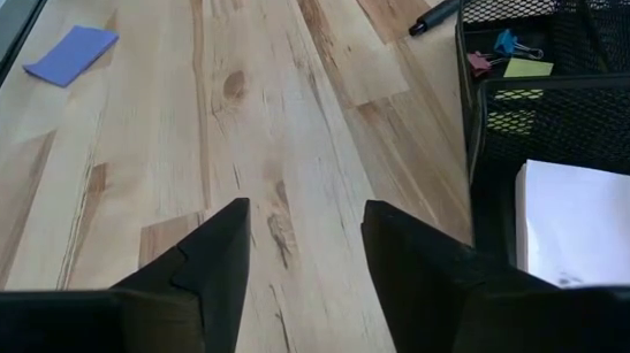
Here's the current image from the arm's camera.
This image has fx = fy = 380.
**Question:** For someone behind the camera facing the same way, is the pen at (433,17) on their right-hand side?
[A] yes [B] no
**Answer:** A

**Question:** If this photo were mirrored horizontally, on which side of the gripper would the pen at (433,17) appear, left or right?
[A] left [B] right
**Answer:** A

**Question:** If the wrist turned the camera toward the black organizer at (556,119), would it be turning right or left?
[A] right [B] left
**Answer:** A

